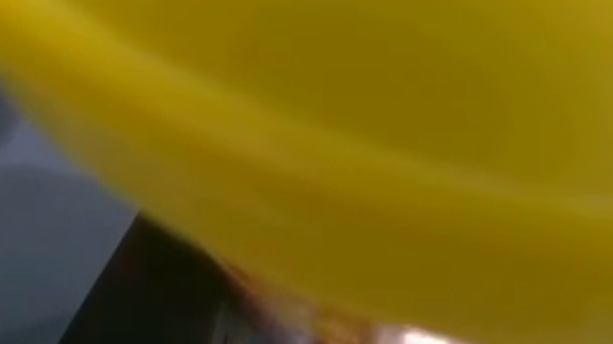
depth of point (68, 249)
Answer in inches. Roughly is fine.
10

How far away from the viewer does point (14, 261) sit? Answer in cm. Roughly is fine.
24

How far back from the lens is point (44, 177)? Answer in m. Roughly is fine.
0.25

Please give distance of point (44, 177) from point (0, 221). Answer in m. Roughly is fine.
0.02

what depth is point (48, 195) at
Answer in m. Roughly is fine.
0.25

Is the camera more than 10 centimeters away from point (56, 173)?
yes

